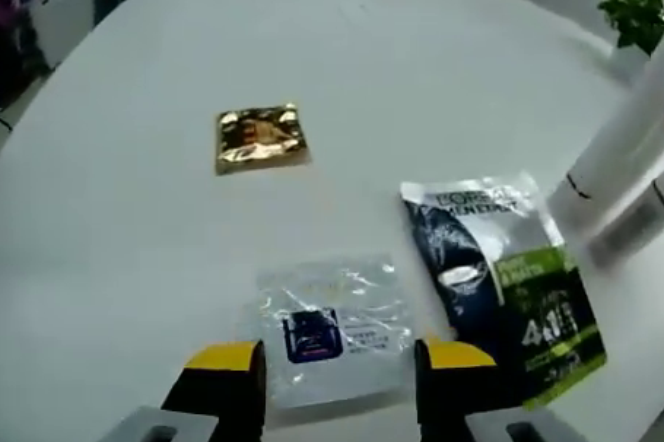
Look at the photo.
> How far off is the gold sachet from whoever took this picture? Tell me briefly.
Somewhere near 0.214 m.
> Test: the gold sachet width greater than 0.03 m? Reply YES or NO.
YES
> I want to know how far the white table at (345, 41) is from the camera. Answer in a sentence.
The white table sits about 0.317 m away.
